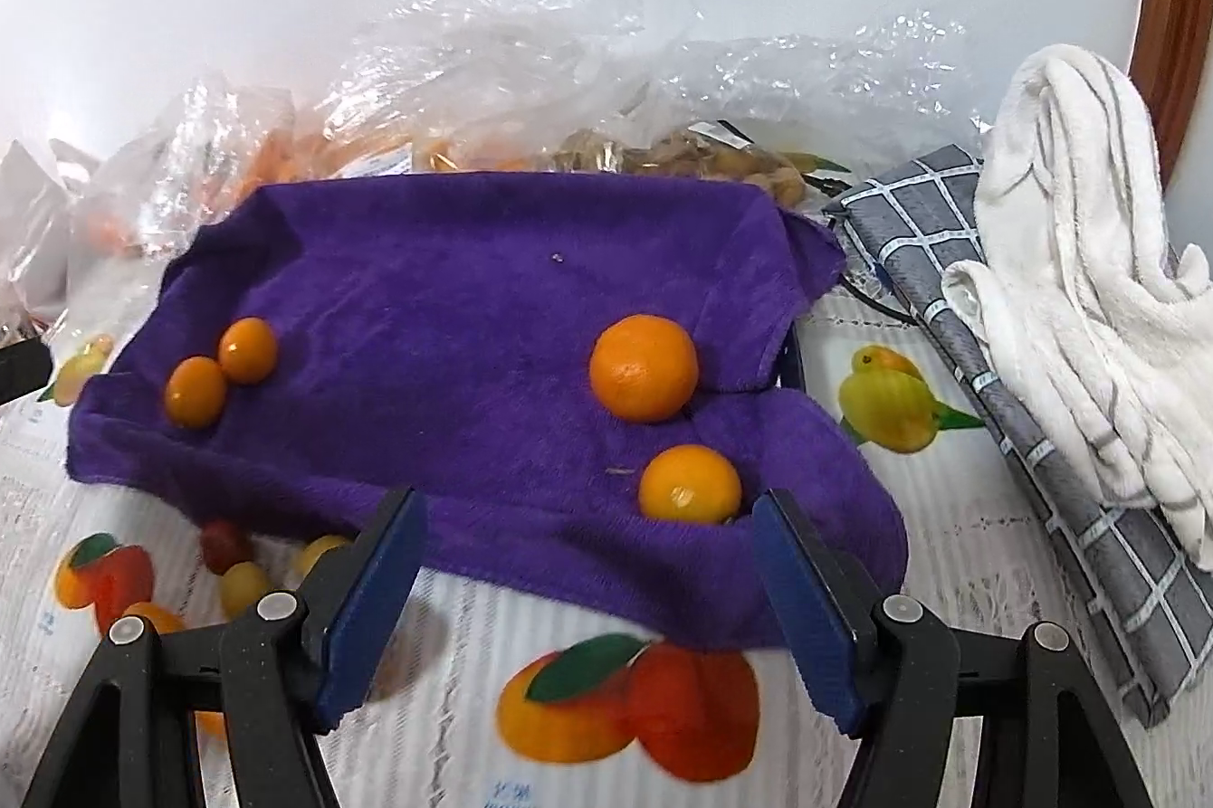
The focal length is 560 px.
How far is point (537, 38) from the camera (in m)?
0.31
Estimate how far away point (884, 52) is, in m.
0.22
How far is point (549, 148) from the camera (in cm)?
31.5
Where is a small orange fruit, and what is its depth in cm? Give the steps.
Position in the image: (690, 484)
Edges: (640, 481), (742, 487)
Apparent size = √((742 − 640)² + (487 − 481)²) = 102 px
Actual size ≈ 3.4 cm
Distance from the camera = focal length × actual size ÷ apparent size = 560 × 3.4 ÷ 102 = 18.7 cm
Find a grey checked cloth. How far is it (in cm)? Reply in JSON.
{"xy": [1025, 427], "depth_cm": 17.9}
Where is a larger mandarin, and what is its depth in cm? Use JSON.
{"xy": [644, 369], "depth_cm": 20.4}
